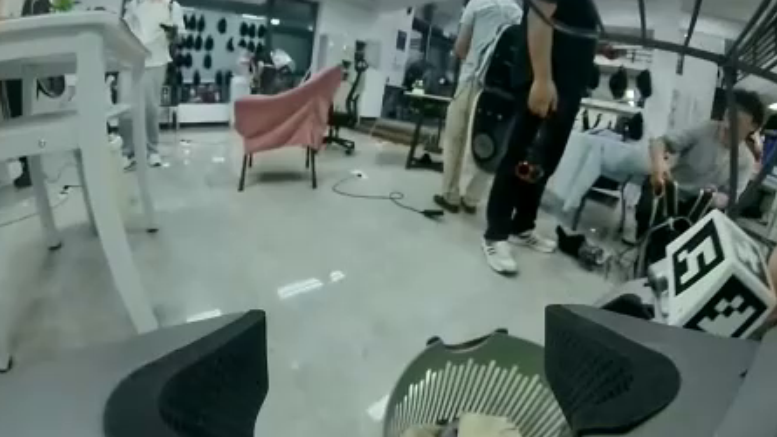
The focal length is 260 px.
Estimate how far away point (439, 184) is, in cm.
231.9
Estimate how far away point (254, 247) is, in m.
1.016
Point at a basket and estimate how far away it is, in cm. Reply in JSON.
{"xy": [439, 402], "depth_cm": 39.7}
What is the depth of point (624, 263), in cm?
123.1
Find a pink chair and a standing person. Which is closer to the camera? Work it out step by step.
Pink chair: pixel (290, 116), depth: about 160.4 cm
Standing person: pixel (547, 86), depth: about 87.5 cm
Comparison: 87.5 < 160.4
Closer: standing person
